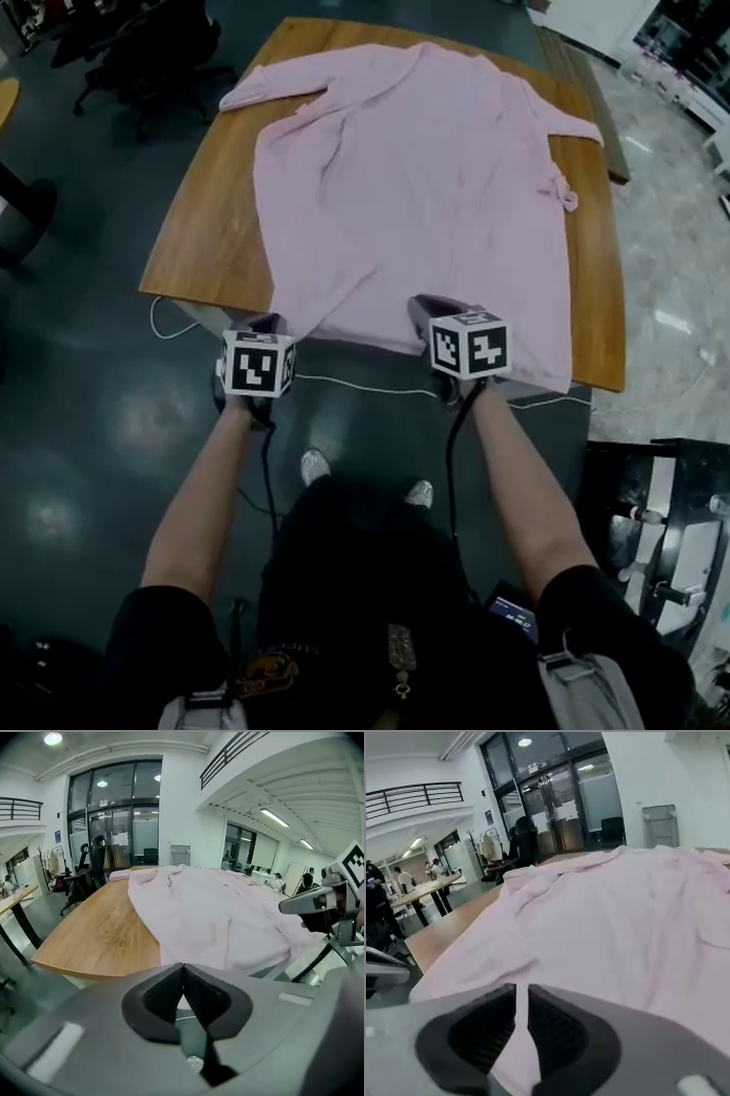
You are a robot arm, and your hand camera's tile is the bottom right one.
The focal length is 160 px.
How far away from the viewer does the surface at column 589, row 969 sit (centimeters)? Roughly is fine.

20cm.

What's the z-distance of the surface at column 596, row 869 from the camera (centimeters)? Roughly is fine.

55cm.

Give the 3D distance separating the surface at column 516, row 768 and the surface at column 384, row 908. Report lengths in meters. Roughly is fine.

4.92m.

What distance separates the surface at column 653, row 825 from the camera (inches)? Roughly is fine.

105in.

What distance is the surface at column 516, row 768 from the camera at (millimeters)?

3539mm.

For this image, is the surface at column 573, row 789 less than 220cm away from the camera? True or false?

False.

